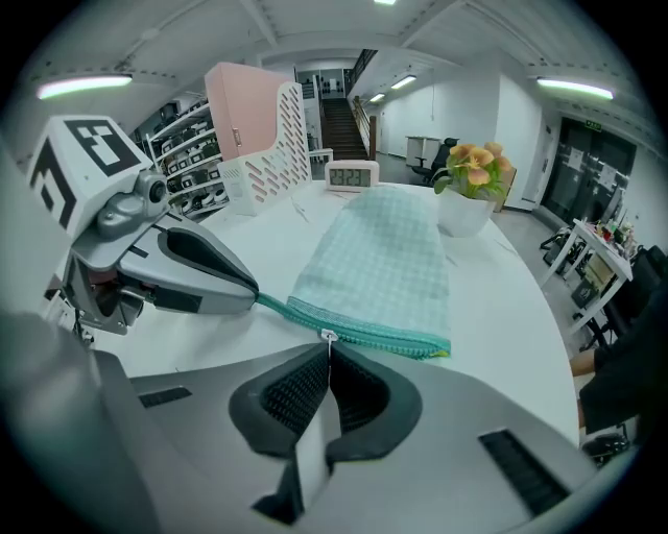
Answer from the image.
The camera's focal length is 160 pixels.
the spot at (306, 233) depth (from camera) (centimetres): 24.6
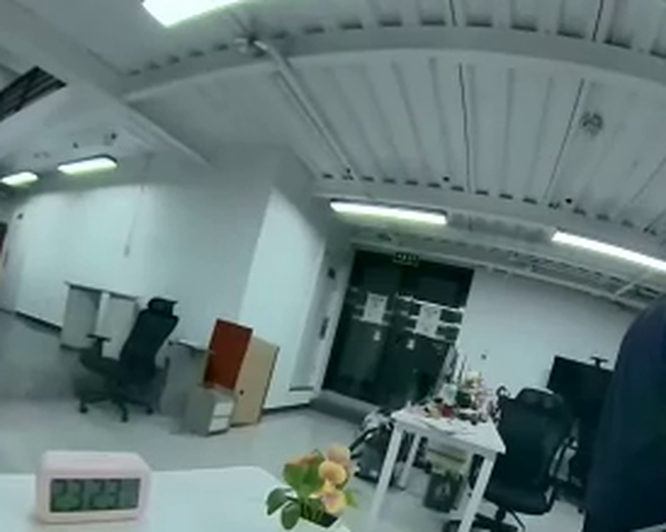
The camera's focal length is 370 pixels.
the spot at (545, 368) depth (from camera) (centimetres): 404.2
